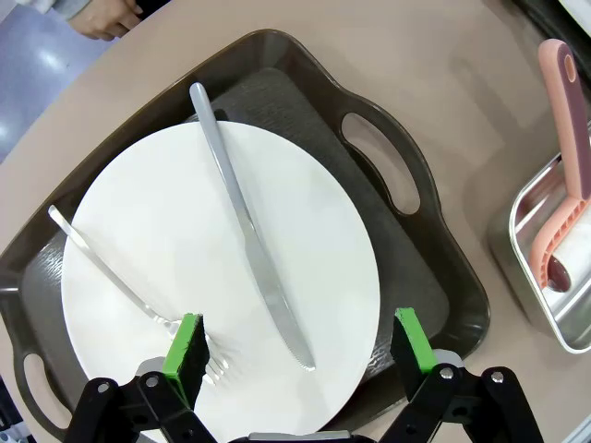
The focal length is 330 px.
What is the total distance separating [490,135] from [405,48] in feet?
0.339

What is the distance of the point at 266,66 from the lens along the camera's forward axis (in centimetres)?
25.8

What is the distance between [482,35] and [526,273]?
225 millimetres

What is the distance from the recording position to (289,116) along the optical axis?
0.254 metres

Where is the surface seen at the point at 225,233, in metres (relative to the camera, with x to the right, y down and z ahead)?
(-0.048, 0.005, 0.232)

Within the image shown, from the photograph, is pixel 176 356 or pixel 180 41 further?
pixel 180 41

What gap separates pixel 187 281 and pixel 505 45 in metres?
0.350

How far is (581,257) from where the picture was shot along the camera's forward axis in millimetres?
175

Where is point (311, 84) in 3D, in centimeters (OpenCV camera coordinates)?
(1.3, -10.9, 24.2)

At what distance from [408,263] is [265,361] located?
0.123 m

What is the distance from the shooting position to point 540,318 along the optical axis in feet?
0.616

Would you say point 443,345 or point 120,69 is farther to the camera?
point 120,69

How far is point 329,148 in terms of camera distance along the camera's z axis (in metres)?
0.247

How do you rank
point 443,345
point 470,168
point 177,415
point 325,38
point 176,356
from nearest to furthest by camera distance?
1. point 177,415
2. point 176,356
3. point 443,345
4. point 470,168
5. point 325,38

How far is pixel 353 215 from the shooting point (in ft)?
0.711

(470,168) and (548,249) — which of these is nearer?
(548,249)

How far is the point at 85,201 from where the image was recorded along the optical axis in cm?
24.3

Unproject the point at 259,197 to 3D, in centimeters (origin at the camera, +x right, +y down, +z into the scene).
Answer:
(-2.4, -2.0, 22.8)

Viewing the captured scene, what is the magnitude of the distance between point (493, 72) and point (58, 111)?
0.438 meters

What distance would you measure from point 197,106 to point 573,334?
360 mm

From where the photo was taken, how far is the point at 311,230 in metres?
0.222

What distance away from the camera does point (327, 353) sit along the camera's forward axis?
216mm

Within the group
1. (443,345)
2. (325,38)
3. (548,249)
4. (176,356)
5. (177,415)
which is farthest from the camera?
(325,38)
